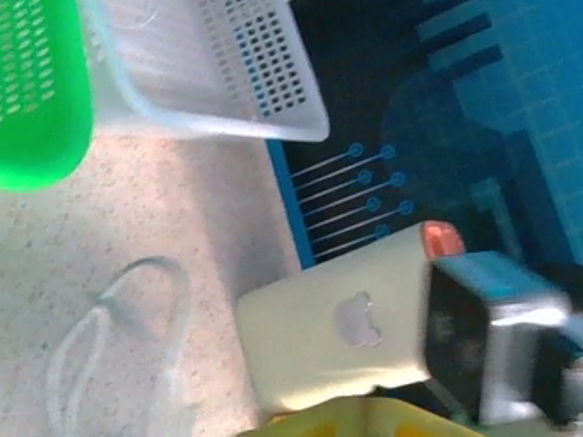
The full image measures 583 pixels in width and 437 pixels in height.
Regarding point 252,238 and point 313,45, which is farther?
point 313,45

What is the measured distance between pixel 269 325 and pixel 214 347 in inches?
2.14

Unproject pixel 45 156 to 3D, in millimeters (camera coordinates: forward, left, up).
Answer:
(369, 131, 34)

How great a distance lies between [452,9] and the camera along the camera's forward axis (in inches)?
31.15

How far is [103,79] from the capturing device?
43.1cm

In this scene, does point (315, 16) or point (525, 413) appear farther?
point (315, 16)

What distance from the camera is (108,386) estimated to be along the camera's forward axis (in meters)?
0.48

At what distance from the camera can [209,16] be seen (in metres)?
0.76

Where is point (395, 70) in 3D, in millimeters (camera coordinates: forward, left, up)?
(823, -132, 186)

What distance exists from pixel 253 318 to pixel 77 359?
0.20 meters

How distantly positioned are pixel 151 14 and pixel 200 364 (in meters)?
0.35

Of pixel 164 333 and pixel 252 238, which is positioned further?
pixel 252 238

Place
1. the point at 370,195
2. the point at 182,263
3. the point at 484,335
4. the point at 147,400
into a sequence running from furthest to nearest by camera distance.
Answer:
the point at 370,195, the point at 182,263, the point at 147,400, the point at 484,335

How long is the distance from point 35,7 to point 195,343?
294 millimetres

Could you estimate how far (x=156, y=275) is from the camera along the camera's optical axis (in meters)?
0.56

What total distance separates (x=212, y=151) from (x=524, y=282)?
0.55m

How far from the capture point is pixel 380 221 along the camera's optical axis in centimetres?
82.1

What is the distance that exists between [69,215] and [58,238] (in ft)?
0.07

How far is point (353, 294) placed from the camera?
0.58 metres

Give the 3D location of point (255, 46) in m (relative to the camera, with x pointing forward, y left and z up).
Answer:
(0.747, 0.039, 0.193)

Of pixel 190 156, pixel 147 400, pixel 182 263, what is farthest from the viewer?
pixel 190 156

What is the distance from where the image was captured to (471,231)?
0.77 meters

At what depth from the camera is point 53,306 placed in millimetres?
459
